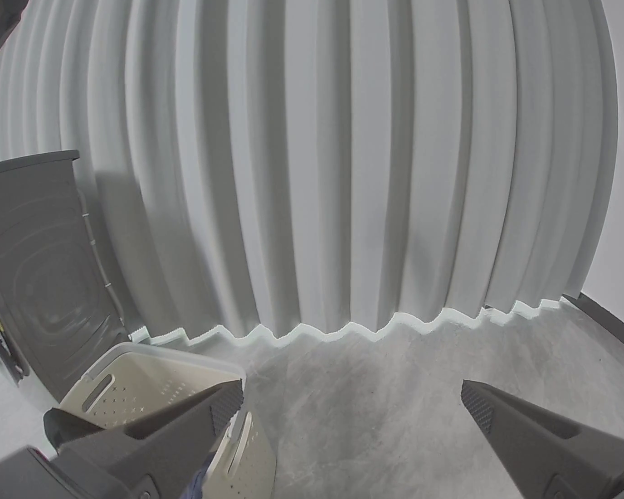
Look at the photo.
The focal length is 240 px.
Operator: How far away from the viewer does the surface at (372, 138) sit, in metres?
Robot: 0.693 m
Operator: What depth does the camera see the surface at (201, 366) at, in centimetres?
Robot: 42.7 cm
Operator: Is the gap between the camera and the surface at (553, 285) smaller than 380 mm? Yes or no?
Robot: no
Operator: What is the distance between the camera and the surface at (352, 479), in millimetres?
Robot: 418 mm
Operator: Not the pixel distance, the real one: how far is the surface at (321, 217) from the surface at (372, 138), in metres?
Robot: 0.301 m
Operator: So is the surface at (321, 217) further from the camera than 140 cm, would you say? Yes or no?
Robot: no
